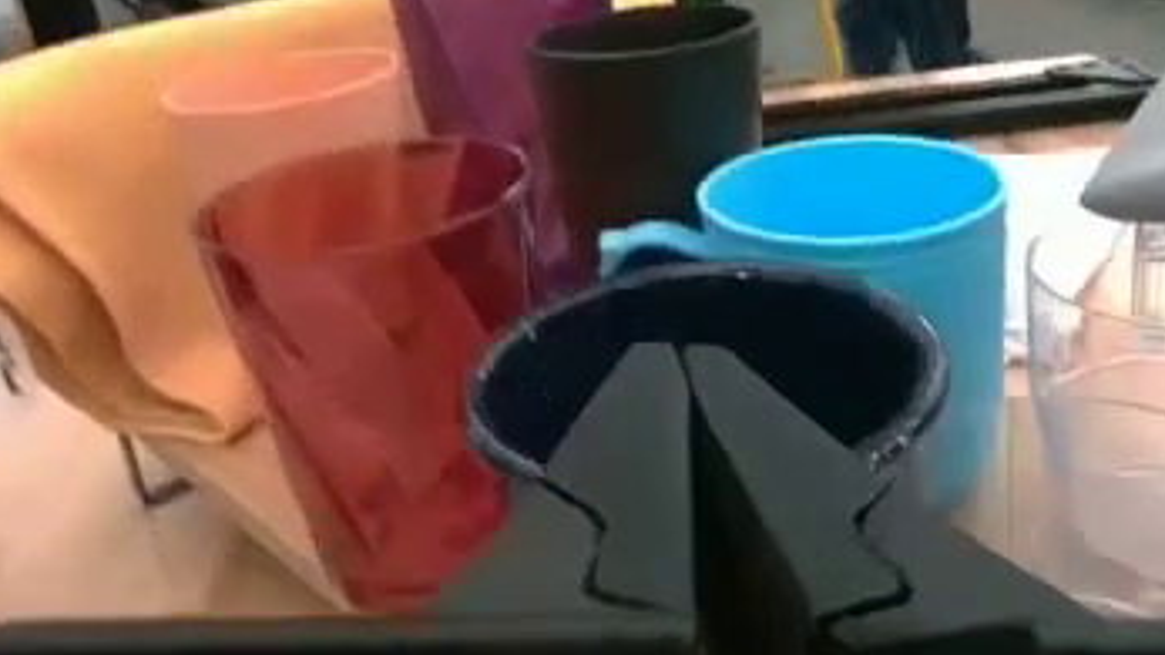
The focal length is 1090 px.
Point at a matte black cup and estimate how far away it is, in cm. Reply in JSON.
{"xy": [649, 95], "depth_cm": 33.4}
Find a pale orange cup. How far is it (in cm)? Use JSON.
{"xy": [276, 109], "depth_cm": 32.6}
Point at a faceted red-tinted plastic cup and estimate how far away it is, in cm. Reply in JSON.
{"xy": [320, 290], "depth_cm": 25.9}
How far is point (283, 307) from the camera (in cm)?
26.0
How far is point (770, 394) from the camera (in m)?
0.092
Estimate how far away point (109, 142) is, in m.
0.385
